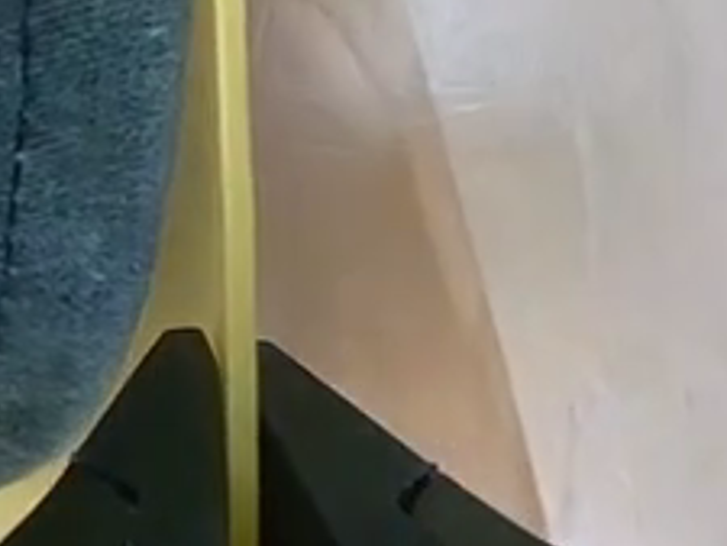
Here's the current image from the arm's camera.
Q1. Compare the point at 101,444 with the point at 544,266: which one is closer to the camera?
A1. point at 101,444

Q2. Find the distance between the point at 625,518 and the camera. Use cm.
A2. 14.7

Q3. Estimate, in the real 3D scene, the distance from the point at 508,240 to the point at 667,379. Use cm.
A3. 2.6

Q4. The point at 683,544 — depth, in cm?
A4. 14.8

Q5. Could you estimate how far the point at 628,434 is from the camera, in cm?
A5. 14.6

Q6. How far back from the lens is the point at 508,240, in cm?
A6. 14.4

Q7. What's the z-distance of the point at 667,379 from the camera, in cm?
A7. 14.6

